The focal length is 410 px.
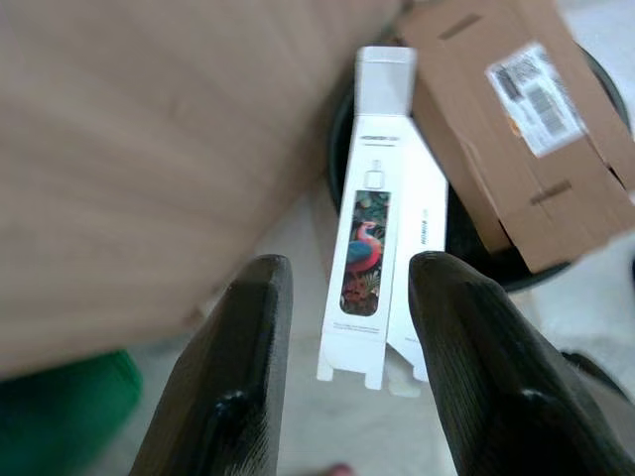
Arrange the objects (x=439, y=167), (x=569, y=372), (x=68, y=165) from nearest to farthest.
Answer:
(x=569, y=372), (x=68, y=165), (x=439, y=167)

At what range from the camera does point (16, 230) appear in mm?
248

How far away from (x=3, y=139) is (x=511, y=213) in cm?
37.3

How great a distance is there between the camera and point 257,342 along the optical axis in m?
0.062

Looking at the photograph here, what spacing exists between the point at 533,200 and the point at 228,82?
0.275m

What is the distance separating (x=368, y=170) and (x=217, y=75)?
0.201m

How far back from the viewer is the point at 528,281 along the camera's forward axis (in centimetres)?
41.9

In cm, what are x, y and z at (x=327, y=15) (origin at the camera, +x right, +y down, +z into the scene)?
(0.5, -18.1, 33.2)

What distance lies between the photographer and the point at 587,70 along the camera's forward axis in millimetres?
348

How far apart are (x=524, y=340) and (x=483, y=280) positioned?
0.017m

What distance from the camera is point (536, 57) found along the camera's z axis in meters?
0.357

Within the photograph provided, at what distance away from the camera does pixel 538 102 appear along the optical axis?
0.355 metres

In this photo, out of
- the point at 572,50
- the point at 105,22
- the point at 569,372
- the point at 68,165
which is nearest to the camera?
the point at 569,372

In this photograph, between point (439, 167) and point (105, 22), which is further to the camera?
point (439, 167)

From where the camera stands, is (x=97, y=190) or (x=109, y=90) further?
(x=97, y=190)

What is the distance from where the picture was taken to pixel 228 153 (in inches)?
14.27

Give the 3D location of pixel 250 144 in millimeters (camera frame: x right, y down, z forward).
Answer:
(-67, -85, 380)

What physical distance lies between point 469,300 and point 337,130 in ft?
1.359

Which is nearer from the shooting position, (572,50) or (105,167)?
(105,167)

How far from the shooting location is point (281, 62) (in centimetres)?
32.7

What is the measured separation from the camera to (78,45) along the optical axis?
197mm

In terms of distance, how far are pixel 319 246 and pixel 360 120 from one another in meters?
0.292

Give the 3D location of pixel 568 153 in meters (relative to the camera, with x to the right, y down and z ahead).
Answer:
(0.212, -0.071, 0.348)
